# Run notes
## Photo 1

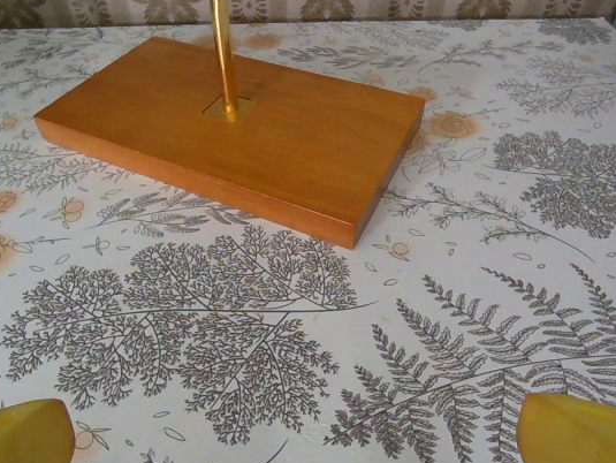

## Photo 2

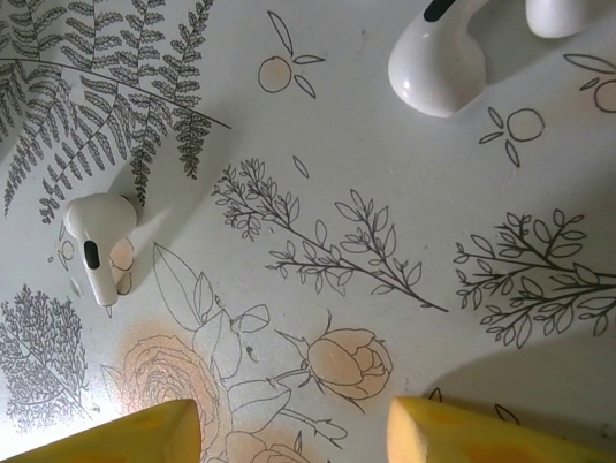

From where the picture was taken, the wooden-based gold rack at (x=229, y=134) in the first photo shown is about 260 mm away.
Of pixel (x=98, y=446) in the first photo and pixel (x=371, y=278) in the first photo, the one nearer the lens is pixel (x=98, y=446) in the first photo.
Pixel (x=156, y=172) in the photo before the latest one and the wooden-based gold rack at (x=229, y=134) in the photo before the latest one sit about 47 mm from each other.
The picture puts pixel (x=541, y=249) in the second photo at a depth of 79 mm.
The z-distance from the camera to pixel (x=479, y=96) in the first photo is 323 mm.
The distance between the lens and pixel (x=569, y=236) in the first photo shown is 232 mm.
